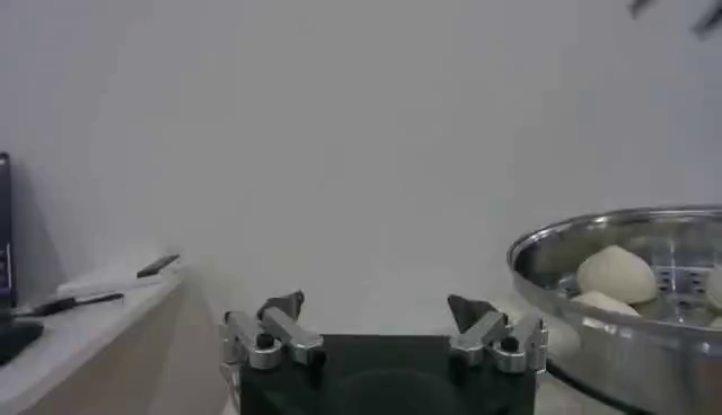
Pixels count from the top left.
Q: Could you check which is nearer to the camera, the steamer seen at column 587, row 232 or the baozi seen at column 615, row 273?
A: The baozi.
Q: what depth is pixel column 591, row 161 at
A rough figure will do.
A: Approx. 61 centimetres.
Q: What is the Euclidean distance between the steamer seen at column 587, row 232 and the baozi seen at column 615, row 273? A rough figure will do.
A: Approx. 8 centimetres.
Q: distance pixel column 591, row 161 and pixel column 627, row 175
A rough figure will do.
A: Approx. 7 centimetres.
